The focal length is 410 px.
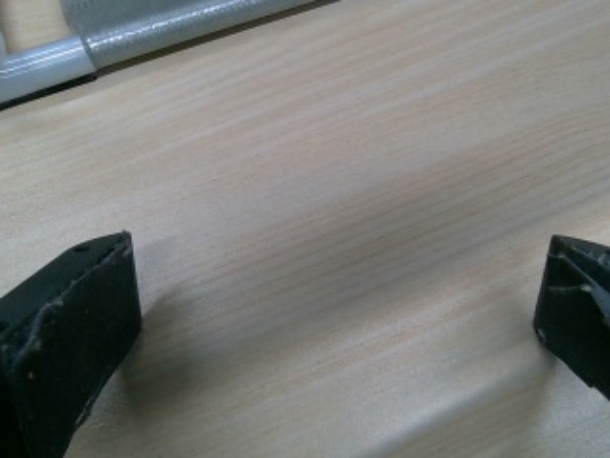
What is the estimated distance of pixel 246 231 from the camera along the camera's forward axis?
0.356ft

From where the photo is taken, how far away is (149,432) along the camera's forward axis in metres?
0.088

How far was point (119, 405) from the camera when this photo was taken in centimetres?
9.0

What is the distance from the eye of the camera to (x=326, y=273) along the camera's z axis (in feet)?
0.340

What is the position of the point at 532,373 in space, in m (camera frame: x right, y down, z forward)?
(0.052, 0.033, 0.094)

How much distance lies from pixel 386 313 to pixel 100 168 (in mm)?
88

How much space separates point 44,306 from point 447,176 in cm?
10.0

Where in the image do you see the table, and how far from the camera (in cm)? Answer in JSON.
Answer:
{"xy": [372, 144], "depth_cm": 12.1}

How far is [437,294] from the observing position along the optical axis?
0.334 ft

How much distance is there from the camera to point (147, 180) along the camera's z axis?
0.376 feet

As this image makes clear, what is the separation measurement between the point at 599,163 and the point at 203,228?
4.49 inches

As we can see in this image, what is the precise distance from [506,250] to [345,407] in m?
0.057

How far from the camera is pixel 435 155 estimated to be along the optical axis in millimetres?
120

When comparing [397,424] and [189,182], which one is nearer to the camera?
[397,424]

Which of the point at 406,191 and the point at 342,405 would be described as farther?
the point at 406,191

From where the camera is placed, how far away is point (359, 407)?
9.0 centimetres

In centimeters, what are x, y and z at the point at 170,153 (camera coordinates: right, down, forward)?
(-3.9, -2.2, 11.9)
